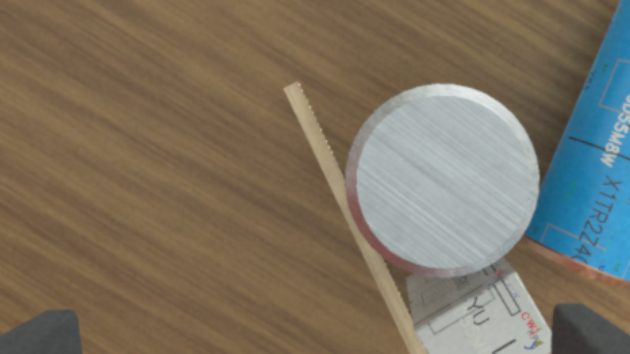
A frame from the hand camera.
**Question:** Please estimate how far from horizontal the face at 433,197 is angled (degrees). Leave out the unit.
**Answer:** 0

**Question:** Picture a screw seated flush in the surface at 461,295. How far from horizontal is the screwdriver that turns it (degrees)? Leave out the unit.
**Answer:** 1

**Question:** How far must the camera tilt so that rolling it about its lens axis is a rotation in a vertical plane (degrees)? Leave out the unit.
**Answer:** 83

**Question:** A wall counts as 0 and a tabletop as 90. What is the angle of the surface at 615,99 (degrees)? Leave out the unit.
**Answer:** 49

